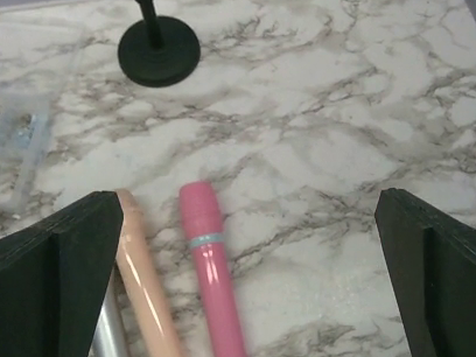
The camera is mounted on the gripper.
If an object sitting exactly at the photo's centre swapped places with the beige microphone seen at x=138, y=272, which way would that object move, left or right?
Left

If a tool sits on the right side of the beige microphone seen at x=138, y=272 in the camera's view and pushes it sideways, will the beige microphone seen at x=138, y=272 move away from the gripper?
Yes

